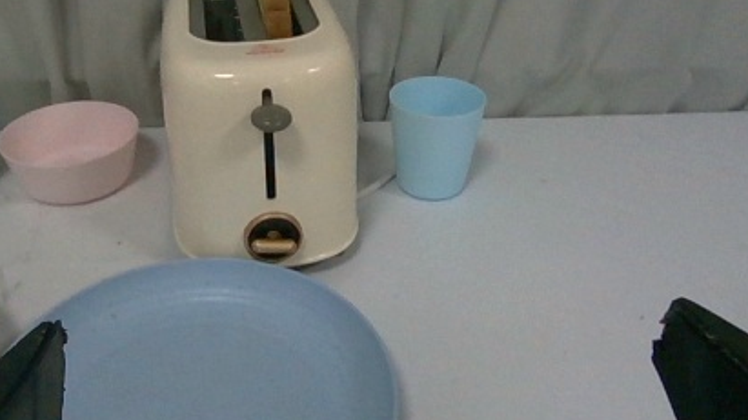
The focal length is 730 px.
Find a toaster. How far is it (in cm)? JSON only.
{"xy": [259, 108], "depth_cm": 43.2}
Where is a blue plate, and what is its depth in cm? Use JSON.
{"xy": [230, 404], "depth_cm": 41.2}
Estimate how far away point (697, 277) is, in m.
0.510
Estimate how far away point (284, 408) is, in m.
0.409
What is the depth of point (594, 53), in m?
0.668
